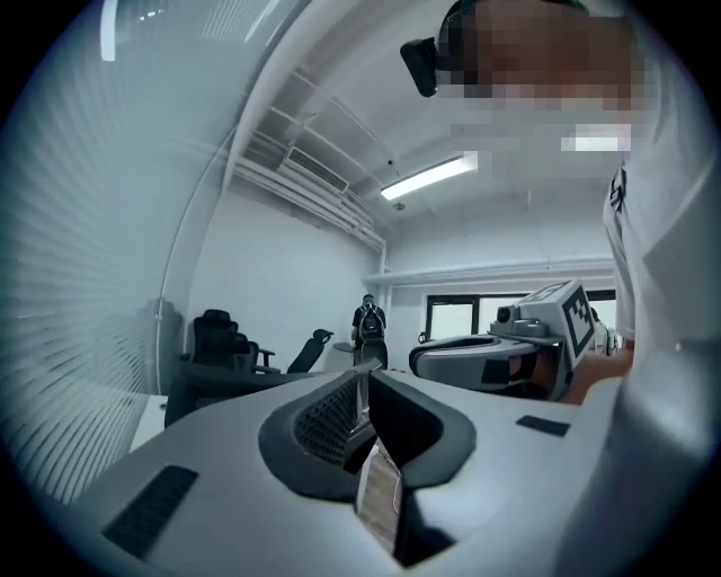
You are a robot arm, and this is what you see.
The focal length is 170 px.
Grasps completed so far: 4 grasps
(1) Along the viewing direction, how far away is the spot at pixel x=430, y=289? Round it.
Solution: 3.0m
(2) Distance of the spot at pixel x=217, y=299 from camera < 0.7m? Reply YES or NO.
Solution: NO
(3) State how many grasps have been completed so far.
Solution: 4 grasps
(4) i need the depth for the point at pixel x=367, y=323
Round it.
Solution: 2.3m
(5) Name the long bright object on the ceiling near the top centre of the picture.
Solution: It is a lit ceiling light.
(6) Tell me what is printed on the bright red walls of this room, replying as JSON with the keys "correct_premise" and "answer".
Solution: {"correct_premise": false, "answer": "The walls are white, not bright red, and no print is plain to see on them."}
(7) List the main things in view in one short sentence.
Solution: In view are a gripper's jaws, a second hand-held gripper, office chairs, a person in the background, someone close by in a white top, windows, pipes and ceiling lights.
